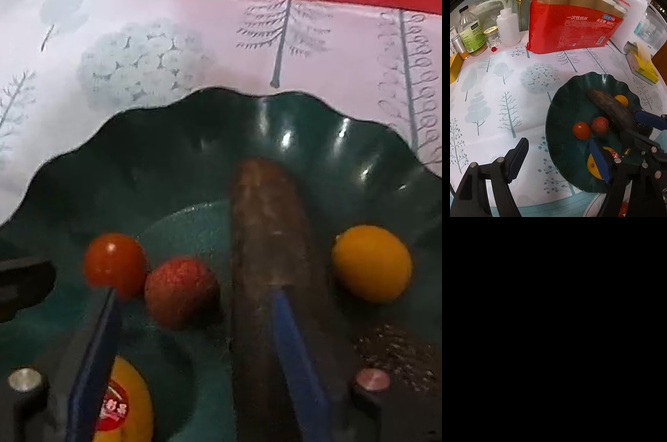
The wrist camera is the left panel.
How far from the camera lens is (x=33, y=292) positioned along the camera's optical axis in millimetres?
137

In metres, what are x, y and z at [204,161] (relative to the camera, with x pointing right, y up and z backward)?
(-0.008, 0.030, -0.217)

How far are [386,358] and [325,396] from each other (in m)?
0.07

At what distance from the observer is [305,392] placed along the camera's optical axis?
9.0 centimetres

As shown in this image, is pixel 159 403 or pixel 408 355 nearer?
pixel 408 355

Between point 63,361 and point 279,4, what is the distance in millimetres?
276

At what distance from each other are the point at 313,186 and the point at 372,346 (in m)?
0.09

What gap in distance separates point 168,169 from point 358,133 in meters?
0.10

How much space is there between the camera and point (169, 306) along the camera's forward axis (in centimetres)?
16.8

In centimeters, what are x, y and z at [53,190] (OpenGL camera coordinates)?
(-8.1, 1.4, -20.0)

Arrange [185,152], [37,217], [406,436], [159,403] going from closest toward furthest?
[406,436] → [159,403] → [37,217] → [185,152]

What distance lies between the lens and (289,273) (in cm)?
14.9

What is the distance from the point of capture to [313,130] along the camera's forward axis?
0.21 m

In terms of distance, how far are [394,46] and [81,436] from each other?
283 mm

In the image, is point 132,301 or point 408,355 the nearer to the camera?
point 408,355

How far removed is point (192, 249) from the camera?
0.20 m

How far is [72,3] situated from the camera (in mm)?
293

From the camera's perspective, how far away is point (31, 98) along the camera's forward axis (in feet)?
0.83

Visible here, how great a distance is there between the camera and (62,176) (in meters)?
0.20

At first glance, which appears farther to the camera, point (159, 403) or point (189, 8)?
point (189, 8)

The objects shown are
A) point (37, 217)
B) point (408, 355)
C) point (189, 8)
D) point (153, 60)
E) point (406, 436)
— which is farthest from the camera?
point (189, 8)

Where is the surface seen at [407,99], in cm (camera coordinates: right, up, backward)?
(11.6, 7.2, -24.2)

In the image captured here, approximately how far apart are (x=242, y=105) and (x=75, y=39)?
145mm
